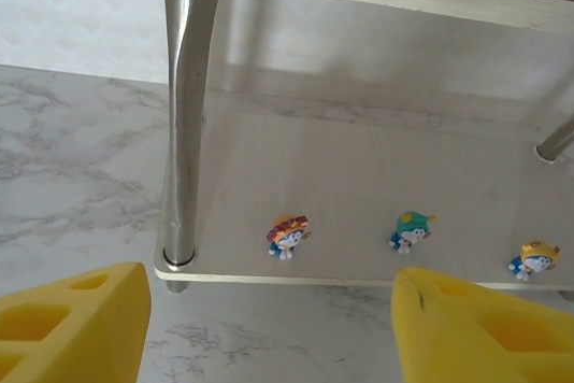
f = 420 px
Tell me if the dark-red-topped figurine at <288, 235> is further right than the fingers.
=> Yep.
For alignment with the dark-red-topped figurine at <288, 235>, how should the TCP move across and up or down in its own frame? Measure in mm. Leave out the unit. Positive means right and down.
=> 12, 162
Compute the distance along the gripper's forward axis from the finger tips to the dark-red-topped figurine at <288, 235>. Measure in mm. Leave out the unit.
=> 210
